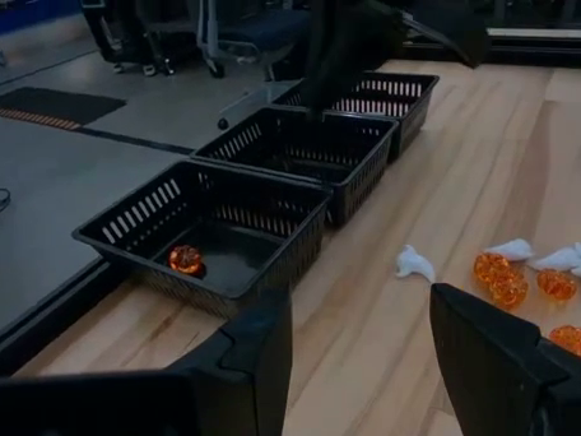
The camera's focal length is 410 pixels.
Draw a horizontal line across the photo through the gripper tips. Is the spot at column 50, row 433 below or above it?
Below.
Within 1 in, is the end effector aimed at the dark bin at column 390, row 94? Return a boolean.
False
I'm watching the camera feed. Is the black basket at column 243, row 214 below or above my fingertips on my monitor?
Above.
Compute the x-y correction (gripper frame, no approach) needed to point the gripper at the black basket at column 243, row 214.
3.8 in left and 1.9 in down.
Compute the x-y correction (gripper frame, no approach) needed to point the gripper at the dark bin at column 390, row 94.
1.6 in right and 1.7 in up.
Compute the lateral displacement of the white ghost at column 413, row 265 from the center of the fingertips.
1.5 in right.
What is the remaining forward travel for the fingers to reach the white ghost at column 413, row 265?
~6.6 in.
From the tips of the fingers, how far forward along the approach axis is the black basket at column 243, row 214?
~9.3 in.
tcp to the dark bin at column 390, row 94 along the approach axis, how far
~15.3 in.
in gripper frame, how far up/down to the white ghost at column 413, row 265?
2.5 in down.
